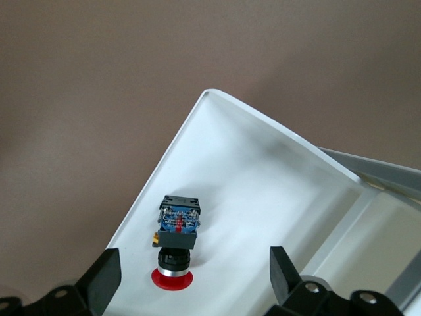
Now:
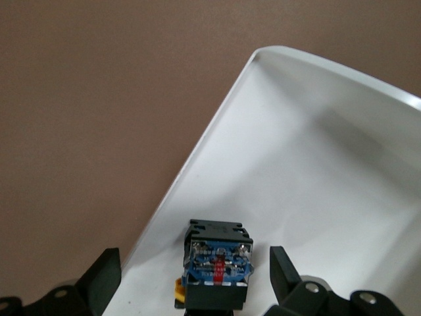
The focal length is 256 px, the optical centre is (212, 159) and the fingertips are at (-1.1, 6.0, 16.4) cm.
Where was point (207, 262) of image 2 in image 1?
[171, 219]
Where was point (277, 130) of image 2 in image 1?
[223, 141]
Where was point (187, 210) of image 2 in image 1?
[163, 189]
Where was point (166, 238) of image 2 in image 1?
[149, 207]
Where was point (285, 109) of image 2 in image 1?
[228, 128]
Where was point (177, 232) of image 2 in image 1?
[157, 203]
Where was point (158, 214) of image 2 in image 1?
[144, 192]
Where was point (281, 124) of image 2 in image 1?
[226, 137]
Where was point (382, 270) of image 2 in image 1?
[297, 229]
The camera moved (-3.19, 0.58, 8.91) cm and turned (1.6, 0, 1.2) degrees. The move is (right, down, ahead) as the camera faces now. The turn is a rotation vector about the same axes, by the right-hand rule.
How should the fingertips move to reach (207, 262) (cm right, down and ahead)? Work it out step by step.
In image 1: (171, 219)
Lens distortion: small
Without the rotation = (171, 219) rotated by (-1.6, 0, -1.2) degrees = (172, 227)
Disparity in x = 172 - 207 = -35 px
Pixels from centre = 172 - 212 = -40 px
Depth = (focal length × move right - pixels from centre × move ahead) / disparity = (256 × (-3.19) - (-40) × 8.91) / (-35) = (-816.64 - (-356.4)) / (-35) = -460.24 / (-35) = 13.1 cm
Right of the camera = (x - centre x) × depth / focal length = (207 - 212) × 13.1 / 256 = -0.3 cm
Down from the camera = (y - centre y) × depth / focal length = (262 - 159) × 13.1 / 256 = 5.3 cm
From the fingertips = (right, down, depth) - fingertips = (-0.3, 5.3, 13.1) - (-1.1, 6.0, 16.4) = (0.8, -0.7, -3.3) cm
Is that point where the fingertips would close? maybe
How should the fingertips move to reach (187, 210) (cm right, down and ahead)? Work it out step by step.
In image 1: (163, 189)
Lens distortion: small
Without the rotation = (163, 189) rotated by (-1.6, 0, -1.2) degrees = (164, 197)
Disparity in x = 164 - 187 = -23 px
Pixels from centre = 164 - 212 = -48 px
Depth = (focal length × move right - pixels from centre × move ahead) / disparity = (256 × (-3.19) - (-48) × 8.91) / (-23) = (-816.64 - (-427.68)) / (-23) = -388.96 / (-23) = 16.9 cm
Right of the camera = (x - centre x) × depth / focal length = (187 - 212) × 16.9 / 256 = -1.7 cm
Down from the camera = (y - centre y) × depth / focal length = (210 - 159) × 16.9 / 256 = 3.4 cm
From the fingertips = (right, down, depth) - fingertips = (-1.7, 3.4, 16.9) - (-1.1, 6.0, 16.4) = (-0.6, -2.6, 0.5) cm
Is that point where the fingertips would close? no
